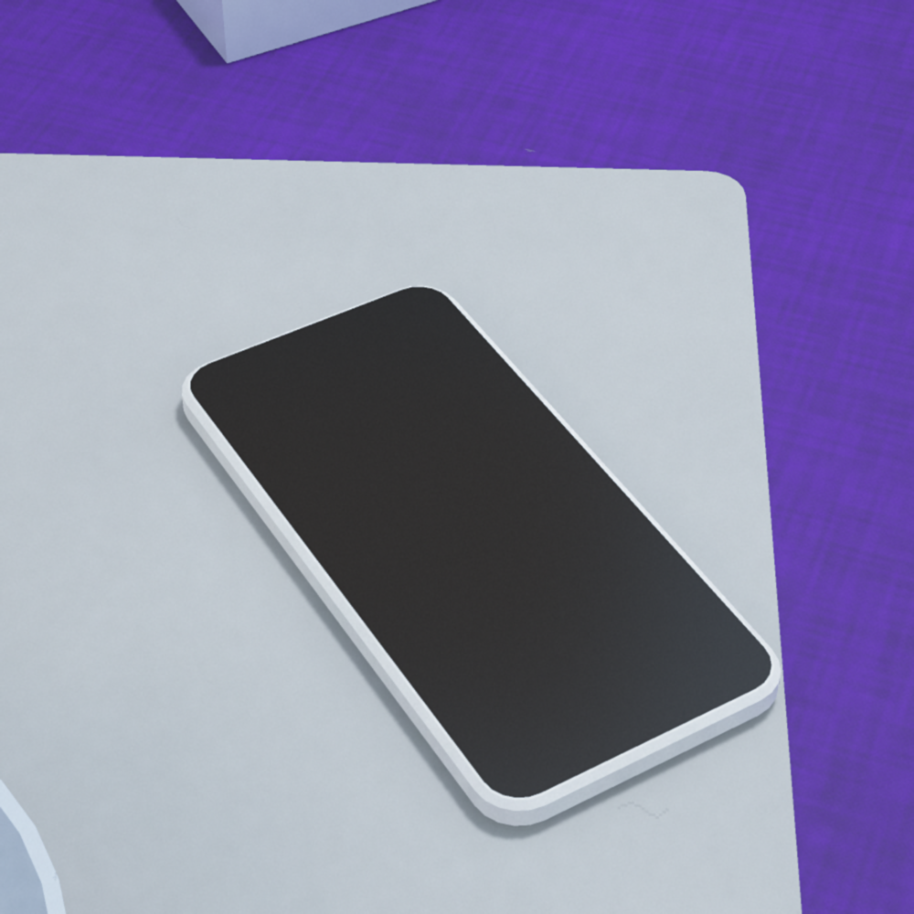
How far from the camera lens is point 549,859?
0.470 m

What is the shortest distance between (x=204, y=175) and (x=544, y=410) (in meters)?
0.133

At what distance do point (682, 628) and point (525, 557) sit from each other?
3.9 centimetres

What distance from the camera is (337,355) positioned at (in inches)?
22.23

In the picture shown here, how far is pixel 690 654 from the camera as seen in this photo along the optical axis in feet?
1.633

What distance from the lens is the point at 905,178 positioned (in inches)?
24.72

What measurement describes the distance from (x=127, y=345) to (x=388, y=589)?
0.365 ft

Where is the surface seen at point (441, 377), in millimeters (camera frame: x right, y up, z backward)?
(-4, 19, -559)

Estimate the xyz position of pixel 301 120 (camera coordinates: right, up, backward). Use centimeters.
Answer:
(-4.3, 9.3, -64.6)

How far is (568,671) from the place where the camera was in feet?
1.622

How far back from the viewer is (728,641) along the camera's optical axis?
500 mm

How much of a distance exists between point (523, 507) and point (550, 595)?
0.089 ft

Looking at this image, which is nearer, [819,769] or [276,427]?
[819,769]

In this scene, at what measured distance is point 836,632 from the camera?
51.3cm

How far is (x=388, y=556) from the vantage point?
1.699ft

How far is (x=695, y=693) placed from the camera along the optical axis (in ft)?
1.608

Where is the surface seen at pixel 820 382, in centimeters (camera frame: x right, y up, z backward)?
(8.8, 1.8, -57.1)

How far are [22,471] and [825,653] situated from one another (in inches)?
7.46

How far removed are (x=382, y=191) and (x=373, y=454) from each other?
10.8cm

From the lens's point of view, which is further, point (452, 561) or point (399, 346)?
point (399, 346)
